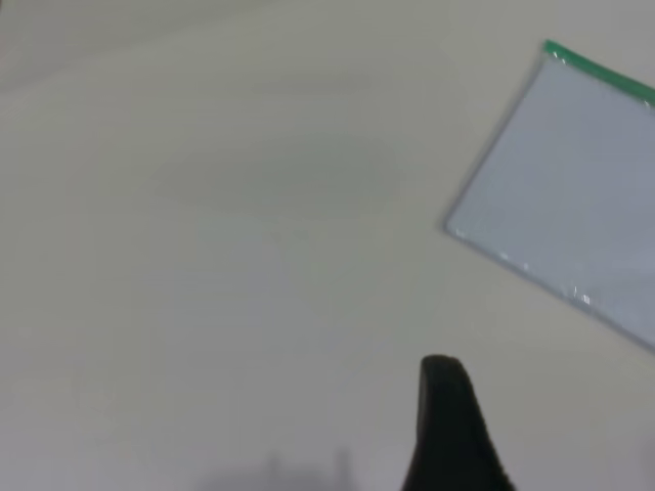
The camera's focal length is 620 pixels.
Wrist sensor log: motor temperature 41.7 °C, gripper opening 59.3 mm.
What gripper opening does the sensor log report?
The log reports a gripper opening of 59.3 mm.
Can you tell if point 164,140 is closer to the camera than point 605,437? Reply YES or NO.
NO
Point 131,344 is how far from the camera? Reply in plain English.
It's roughly 52.1 cm from the lens.
How far is the bag seen at 573,194 from where the picture was taken? Reply in plain English.
Close to 57.1 cm.
What's the depth of point 380,307 in this frame? Reply in plain English.
Roughly 53.5 cm.
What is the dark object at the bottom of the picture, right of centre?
A black gripper finger
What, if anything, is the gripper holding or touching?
The gripper doesn't appear to be holding or touching anything.
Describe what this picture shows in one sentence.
A flat, pale pouch-like item with a green strip along one edge lies on a plain light surface, with a dark gripper finger poking in from below.
